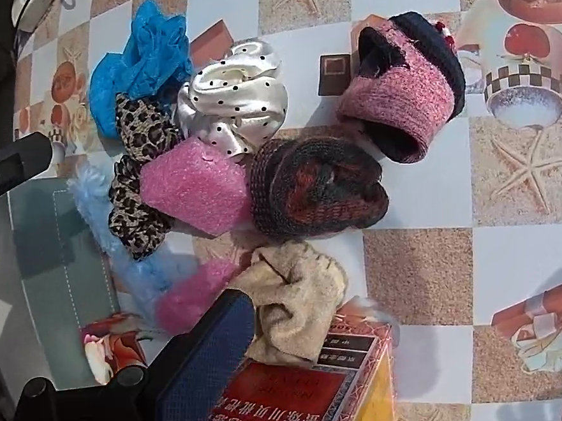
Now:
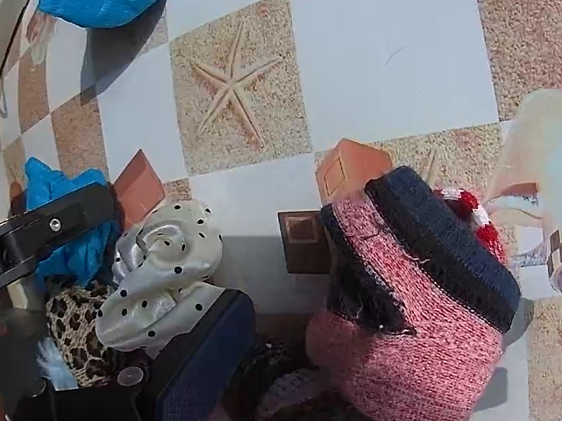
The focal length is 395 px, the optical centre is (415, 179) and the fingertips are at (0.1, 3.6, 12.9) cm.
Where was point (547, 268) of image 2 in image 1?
[484, 95]
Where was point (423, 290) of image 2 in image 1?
[415, 54]
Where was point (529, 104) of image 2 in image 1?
[478, 3]
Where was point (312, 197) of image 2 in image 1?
[346, 45]
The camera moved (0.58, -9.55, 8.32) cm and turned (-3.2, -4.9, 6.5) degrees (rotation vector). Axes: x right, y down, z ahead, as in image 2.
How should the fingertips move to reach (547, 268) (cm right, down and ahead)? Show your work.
Same point in image 1: (484, 95)
Lens distortion: small
Without the rotation = (484, 95) rotated by (3.2, 4.9, -6.5) degrees = (509, 60)
Shift in y = 60 - 268 = -208 px
Pixels from centre = 60 - 179 = -119 px
Depth = (focal length * move down - pixels from centre * move ahead) / shift = (395 * (-9.55) - (-119) * 8.32) / (-208) = (-3772.25 - (-990.08)) / (-208) = -2782.17 / (-208) = 13.4 cm
Right of the camera ~ 4.8 cm
Down from the camera ~ 3.2 cm
Offset = (right, down, depth) - fingertips = (4.8, 3.2, 13.4) - (0.1, 3.6, 12.9) = (4.7, -0.4, 0.5) cm
Between the fingers? maybe
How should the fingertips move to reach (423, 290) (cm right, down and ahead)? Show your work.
Same point in image 1: (415, 54)
Lens distortion: small
Without the rotation = (415, 54) rotated by (3.2, 4.9, -6.5) degrees = (433, 28)
Shift in y = 28 - 290 = -262 px
Pixels from centre = 28 - 179 = -151 px
Depth = (focal length * move down - pixels from centre * move ahead) / shift = (395 * (-9.55) - (-151) * 8.32) / (-262) = (-3772.25 - (-1256.32)) / (-262) = -2515.93 / (-262) = 9.6 cm
Right of the camera = (x - centre x) * depth / focal length = (423 - 415) * 9.6 / 395 = 0.2 cm
Down from the camera = (y - centre y) * depth / focal length = (290 - 179) * 9.6 / 395 = 2.7 cm
Offset = (right, down, depth) - fingertips = (0.2, 2.7, 9.6) - (0.1, 3.6, 12.9) = (0.1, -0.9, -3.3) cm
Between the fingers? maybe
